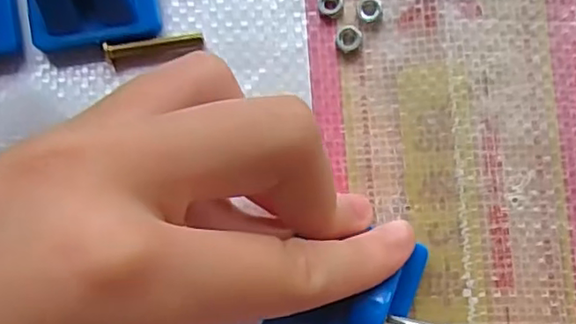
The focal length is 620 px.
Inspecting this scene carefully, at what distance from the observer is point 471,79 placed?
16.4cm

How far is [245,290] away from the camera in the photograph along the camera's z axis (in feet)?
0.375

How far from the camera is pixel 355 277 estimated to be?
134 millimetres

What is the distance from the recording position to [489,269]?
6.06 inches

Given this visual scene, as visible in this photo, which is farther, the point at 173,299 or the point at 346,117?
the point at 346,117

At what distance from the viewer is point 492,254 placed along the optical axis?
15.5cm

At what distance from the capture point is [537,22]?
0.542ft

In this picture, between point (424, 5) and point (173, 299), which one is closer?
point (173, 299)

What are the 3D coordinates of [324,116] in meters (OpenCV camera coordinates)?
(0.010, -0.012, 0.169)

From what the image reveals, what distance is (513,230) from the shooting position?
156 millimetres

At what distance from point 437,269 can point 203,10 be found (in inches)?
3.76

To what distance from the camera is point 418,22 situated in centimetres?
17.0

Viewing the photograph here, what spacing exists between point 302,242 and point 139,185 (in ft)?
0.121

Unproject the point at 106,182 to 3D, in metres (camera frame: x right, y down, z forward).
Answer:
(-0.030, 0.004, 0.108)

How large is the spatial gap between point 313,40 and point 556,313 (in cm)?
9.7

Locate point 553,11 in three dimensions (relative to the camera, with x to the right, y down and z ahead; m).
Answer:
(0.072, -0.040, 0.165)

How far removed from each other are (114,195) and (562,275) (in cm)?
11.1

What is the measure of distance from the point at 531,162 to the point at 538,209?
0.013m

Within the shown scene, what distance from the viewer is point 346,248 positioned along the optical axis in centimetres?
13.7

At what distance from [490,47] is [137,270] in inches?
4.44
